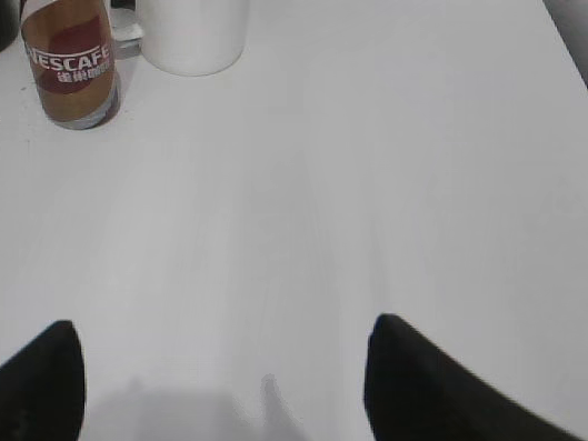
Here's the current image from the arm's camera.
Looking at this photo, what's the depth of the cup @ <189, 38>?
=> approx. 0.397 m
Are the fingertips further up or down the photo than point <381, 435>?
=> up
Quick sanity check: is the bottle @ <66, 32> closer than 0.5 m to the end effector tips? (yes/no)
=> yes
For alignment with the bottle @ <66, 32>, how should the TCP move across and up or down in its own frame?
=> 0.093 m left / 0.054 m up
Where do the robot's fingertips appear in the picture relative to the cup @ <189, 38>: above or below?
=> below
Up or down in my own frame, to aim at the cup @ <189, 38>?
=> up
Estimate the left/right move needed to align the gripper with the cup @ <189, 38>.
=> 0.023 m left
